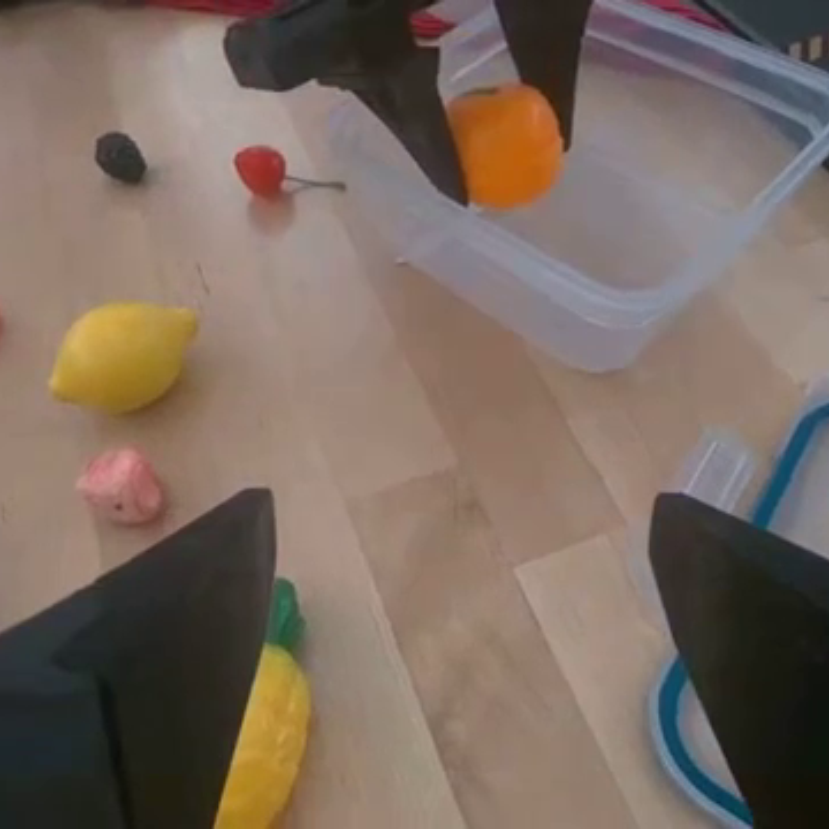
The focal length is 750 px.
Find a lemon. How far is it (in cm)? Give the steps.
Position in the image: (123, 355)
Edges: (65, 339), (183, 370)
Span in the image = √((183 − 65)² + (370 − 339)²) = 122 px
Real span ≈ 4.6 cm
Depth = focal length × real span / span in the image = 750 × 4.6 / 122 = 28.3 cm
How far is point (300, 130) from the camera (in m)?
0.425
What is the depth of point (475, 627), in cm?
25.8
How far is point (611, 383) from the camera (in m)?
0.313
